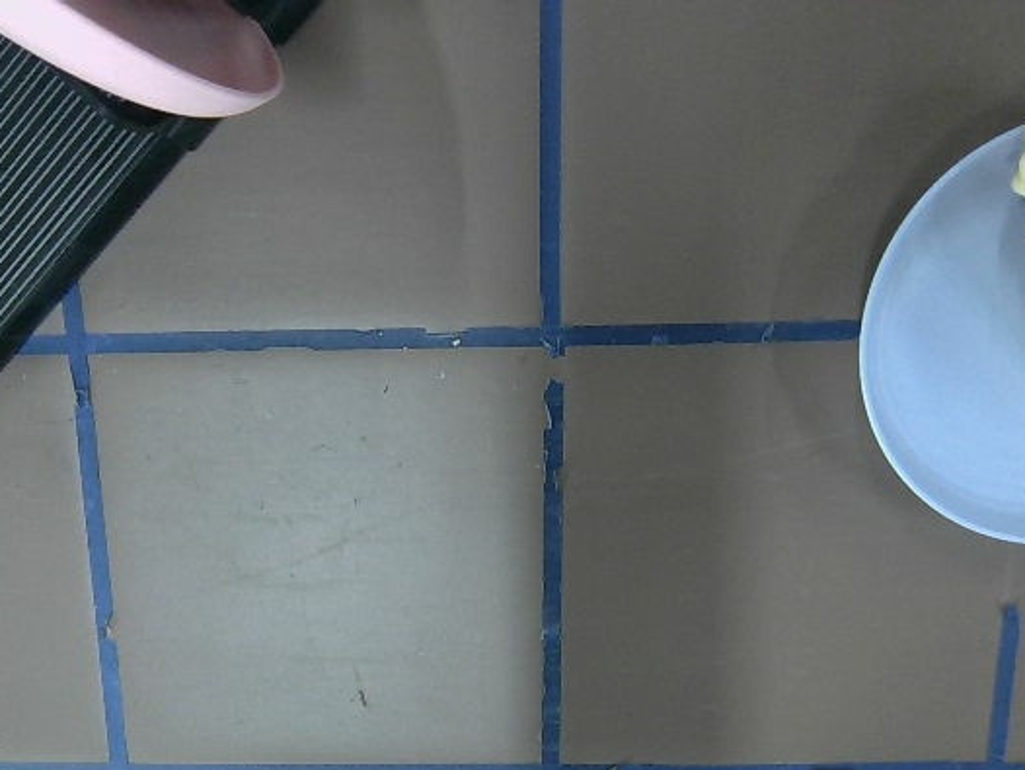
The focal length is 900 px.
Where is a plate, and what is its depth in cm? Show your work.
Position in the image: (963, 351)
Opposite edges: (964, 160), (964, 525)
Apparent size = 525 − 160 = 365 px
Real size ≈ 17.1 cm
Depth = focal length × real size / apparent size = 900 × 17.1 / 365 = 42.2 cm
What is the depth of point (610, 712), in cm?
49.0
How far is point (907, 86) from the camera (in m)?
0.418
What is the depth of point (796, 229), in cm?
43.3
